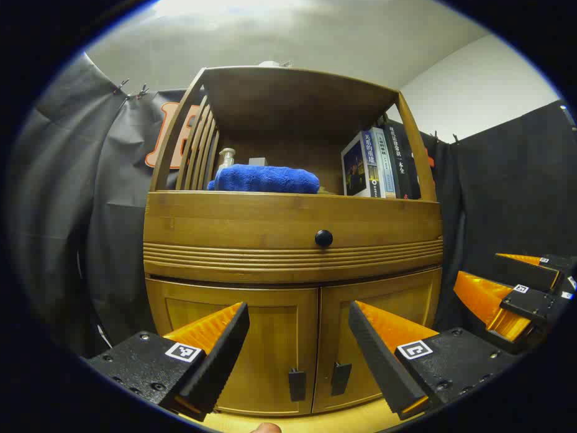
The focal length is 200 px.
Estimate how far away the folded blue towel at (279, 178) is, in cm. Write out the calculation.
Actual span ≈ 17.5 cm
Edge pixels: (215, 177), (319, 180)
Apparent span = √((319 − 215)² + (180 − 177)²) = 104 px
Distance from the camera = focal length × actual span / apparent span = 200 × 17.5 / 104 = 33.7 cm
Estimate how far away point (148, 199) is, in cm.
24.2
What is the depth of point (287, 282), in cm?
25.5
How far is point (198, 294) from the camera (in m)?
0.233
